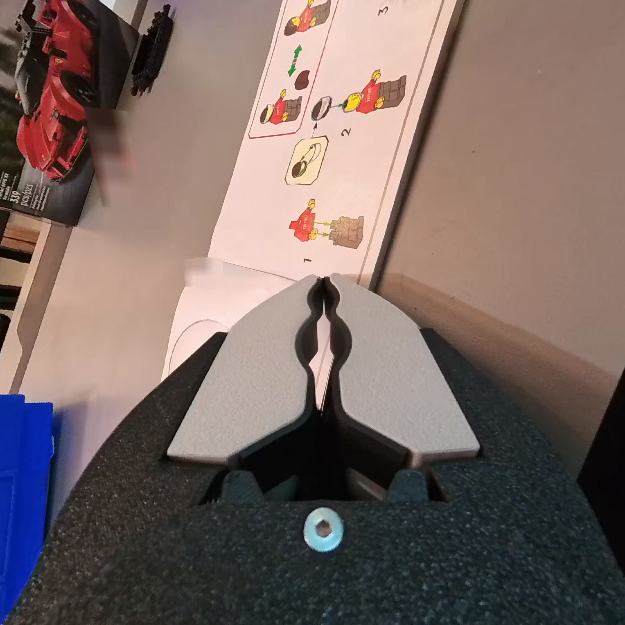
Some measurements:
| the spot at (168, 99) minus the spot at (588, 343) depth | 22.6 cm |
| the spot at (330, 371) minus the spot at (443, 269) depth | 2.3 cm |
| depth difference (the spot at (135, 354) farther than the spot at (528, 394)) | 17.1 cm |
| the spot at (271, 77) camera depth | 20.8 cm |
| estimated 3D distance, the spot at (271, 77) to the spot at (330, 371) | 19.2 cm |
